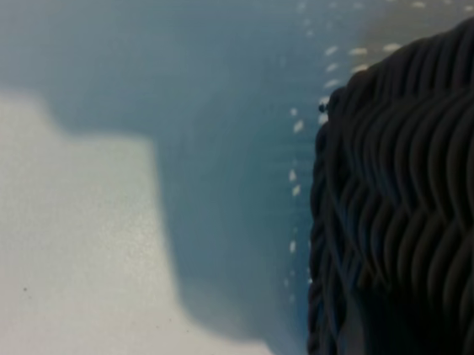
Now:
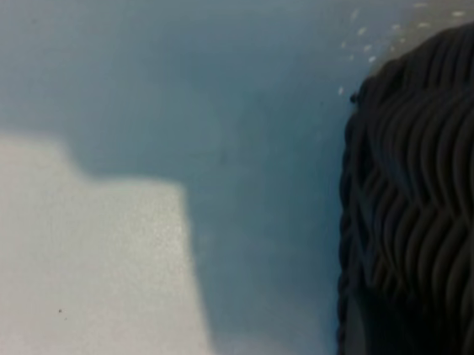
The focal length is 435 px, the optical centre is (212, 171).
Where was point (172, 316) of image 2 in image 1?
[133, 304]
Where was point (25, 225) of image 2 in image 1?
[1, 213]
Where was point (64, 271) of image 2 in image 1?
[35, 258]
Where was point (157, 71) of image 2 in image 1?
[127, 81]
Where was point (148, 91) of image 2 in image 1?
[119, 98]
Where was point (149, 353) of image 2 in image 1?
[111, 338]
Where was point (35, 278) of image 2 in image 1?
[8, 263]
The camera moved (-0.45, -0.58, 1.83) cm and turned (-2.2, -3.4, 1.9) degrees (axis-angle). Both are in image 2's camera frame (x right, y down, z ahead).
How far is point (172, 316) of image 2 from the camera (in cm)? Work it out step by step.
Same point in image 1: (133, 304)
Lens distortion: small
With the camera's turn undone = (133, 304) rotated by (2.2, 3.4, -1.9) degrees = (164, 287)
Parallax in y = 287 − 316 = -29 px
Pixels from centre = 287 − 171 = 116 px
Depth = (focal length × move down − pixels from centre × move ahead) ÷ parallax = (435 × (-0.58) − 116 × 1.83) ÷ (-29) = (-252.3 − 212.28) ÷ (-29) = -464.58 ÷ (-29) = 16.0 cm
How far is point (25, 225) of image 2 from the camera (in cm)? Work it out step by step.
Same point in image 1: (1, 213)
Lens distortion: small
With the camera's turn undone = (1, 213) rotated by (2.2, 3.4, -1.9) degrees = (34, 202)
Parallax in y = 202 − 225 = -23 px
Pixels from centre = 202 − 171 = 31 px
Depth = (focal length × move down − pixels from centre × move ahead) ÷ parallax = (435 × (-0.58) − 31 × 1.83) ÷ (-23) = (-252.3 − 56.73) ÷ (-23) = -309.03 ÷ (-23) = 13.4 cm
